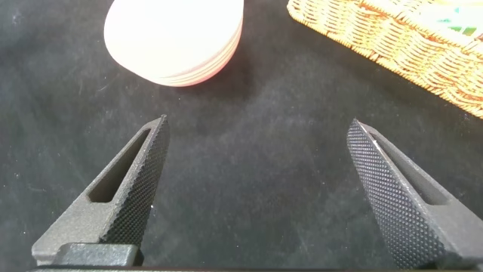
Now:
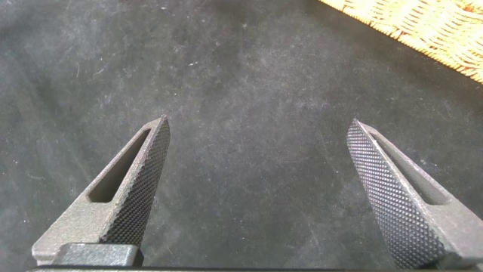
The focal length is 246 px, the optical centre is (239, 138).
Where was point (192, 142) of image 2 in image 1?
[189, 155]
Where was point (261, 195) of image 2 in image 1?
[254, 204]
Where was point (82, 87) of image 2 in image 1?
[84, 103]
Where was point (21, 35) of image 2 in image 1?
[26, 53]
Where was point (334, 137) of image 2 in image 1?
[321, 151]
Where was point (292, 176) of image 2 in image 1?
[282, 186]
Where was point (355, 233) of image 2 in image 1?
[341, 239]
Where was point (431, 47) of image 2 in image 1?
[404, 69]
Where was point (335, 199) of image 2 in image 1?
[322, 207]
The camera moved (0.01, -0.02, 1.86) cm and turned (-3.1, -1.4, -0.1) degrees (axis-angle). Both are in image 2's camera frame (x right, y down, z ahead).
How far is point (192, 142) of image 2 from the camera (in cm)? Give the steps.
Same point in image 1: (189, 155)
Lens distortion: small
Without the rotation = (189, 155) rotated by (3.1, 1.4, 0.1) degrees = (195, 142)
Parallax in x = 195 - 192 = 3 px, too small to triangulate
Depth by eye: about 25.3 cm
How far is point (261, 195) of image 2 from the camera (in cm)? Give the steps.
Same point in image 1: (254, 204)
Lens distortion: small
Without the rotation = (254, 204) rotated by (3.1, 1.4, 0.1) degrees = (260, 190)
Parallax in y = 190 - 195 = -5 px, too small to triangulate
Depth by eye: about 22.4 cm
